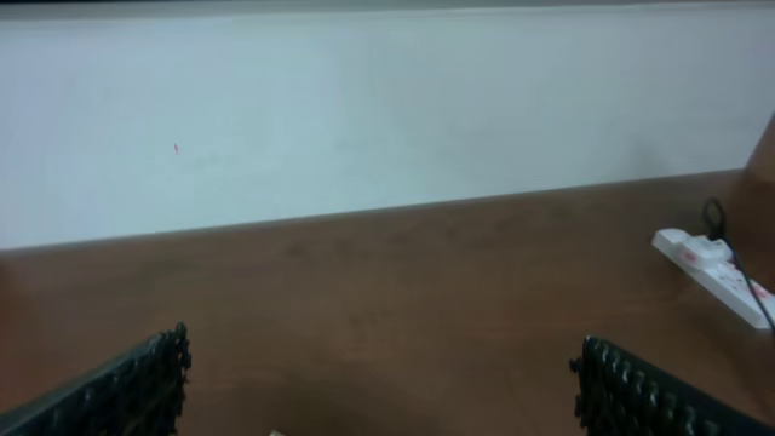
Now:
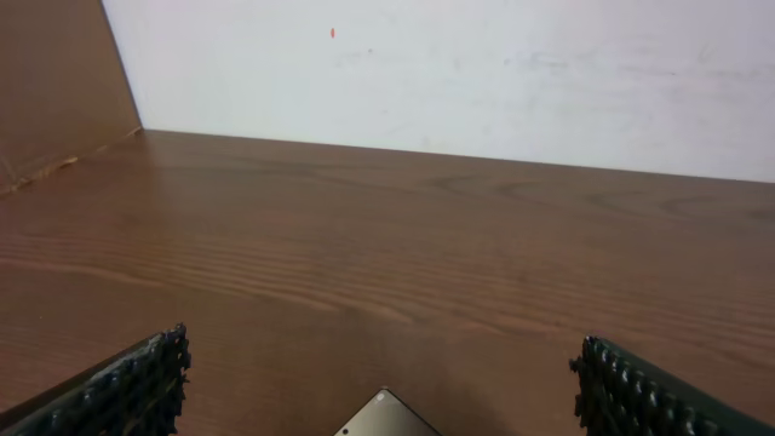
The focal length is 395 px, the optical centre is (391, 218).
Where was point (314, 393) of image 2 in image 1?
out of view
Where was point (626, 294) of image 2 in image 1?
[419, 319]
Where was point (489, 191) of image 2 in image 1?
[330, 254]
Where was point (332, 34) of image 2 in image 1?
[175, 148]
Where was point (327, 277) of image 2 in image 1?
[220, 369]
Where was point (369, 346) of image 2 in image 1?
[261, 412]
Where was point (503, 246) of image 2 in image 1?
[342, 303]
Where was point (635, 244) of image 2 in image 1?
[427, 275]
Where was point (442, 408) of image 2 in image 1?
out of view
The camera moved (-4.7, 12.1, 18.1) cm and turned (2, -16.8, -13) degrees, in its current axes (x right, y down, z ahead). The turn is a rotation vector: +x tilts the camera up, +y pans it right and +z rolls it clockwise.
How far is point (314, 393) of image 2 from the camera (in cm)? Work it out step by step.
Same point in image 1: out of view, so can't triangulate
Depth ≈ 26.6 cm
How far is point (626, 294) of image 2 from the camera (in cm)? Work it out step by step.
Same point in image 1: (419, 319)
Lens distortion: small
Without the rotation = (419, 319) rotated by (-2, 16.8, 13) degrees = (514, 358)
Disparity in x = 514 − 626 = -112 px
Pixels from centre = 514 − 391 = 123 px
Depth = (focal length × move right − pixels from centre × move ahead) / disparity = (395 × (-4.7) − 123 × 18.1) / (-112) = (-1856.5 − 2226.3) / (-112) = -4082.8 / (-112) = 36.5 cm
